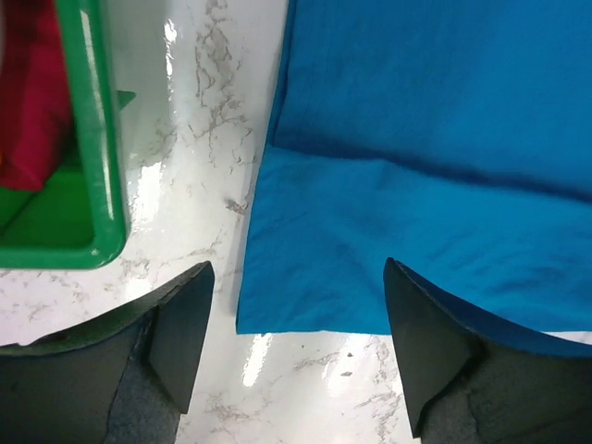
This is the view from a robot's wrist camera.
If a spotlight crossed the photo starting at the right edge, would it light the green basket seen at (68, 226) after or before lighting the centre?
Options: after | before
=> after
Swinging the camera right or left would put the blue cloth seen at (430, 134) closer to the centre of view. Which is it?
Options: right | left
=> right
